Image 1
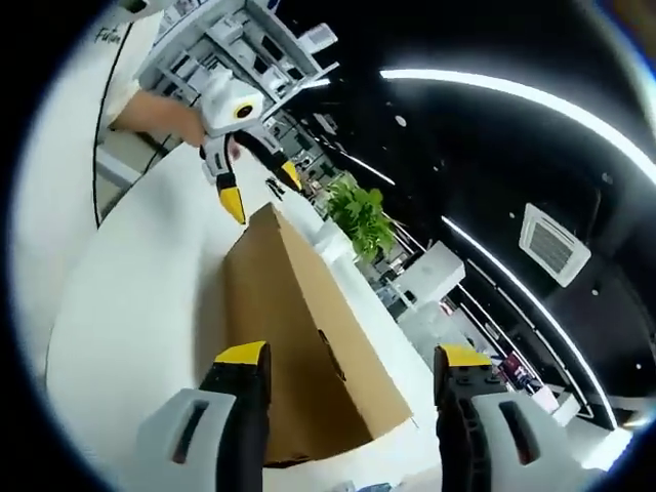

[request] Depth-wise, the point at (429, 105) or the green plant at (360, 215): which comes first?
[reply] The green plant at (360, 215)
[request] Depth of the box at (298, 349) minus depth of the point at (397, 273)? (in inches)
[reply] -222.6 inches
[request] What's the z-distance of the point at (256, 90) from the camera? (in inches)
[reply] 7.4 inches
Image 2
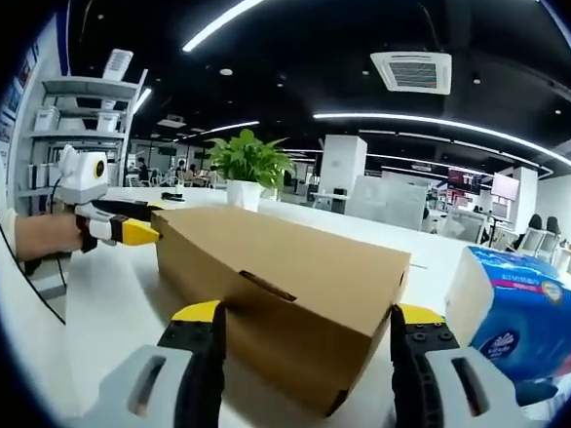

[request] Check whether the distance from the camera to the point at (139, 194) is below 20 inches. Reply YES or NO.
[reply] NO
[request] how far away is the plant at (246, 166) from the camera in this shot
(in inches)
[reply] 30.1 inches
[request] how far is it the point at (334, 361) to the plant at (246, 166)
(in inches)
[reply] 29.6 inches
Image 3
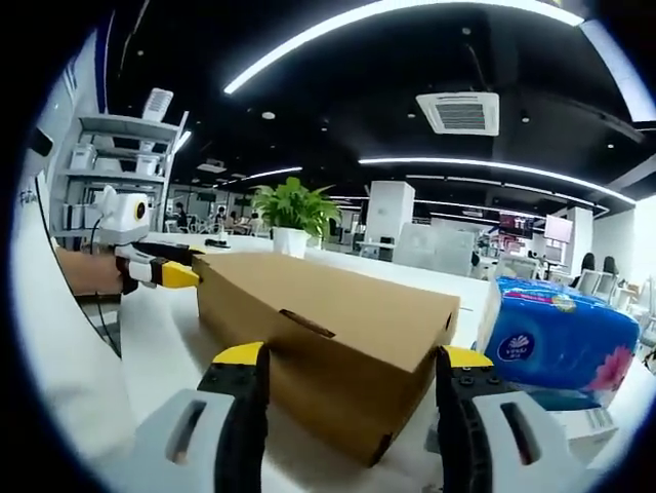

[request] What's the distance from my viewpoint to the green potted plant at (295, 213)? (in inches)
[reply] 31.9 inches
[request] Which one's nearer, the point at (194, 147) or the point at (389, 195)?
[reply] The point at (194, 147)
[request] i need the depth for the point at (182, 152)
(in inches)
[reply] 146.0 inches
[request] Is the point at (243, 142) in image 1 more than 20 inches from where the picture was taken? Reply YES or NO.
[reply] NO
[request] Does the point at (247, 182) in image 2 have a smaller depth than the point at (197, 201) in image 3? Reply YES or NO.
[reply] YES
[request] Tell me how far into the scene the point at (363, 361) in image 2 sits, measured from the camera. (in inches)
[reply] 2.7 inches
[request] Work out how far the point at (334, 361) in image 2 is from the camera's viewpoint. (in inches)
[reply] 3.1 inches
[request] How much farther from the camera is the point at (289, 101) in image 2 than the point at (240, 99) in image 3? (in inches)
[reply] 56.0 inches
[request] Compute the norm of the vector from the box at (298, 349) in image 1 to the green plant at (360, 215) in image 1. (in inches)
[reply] 26.6 inches
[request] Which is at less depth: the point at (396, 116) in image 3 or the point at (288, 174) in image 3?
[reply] The point at (396, 116) in image 3
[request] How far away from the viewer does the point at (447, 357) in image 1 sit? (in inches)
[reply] 3.2 inches
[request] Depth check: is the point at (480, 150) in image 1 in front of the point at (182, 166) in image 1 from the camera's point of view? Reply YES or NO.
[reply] NO
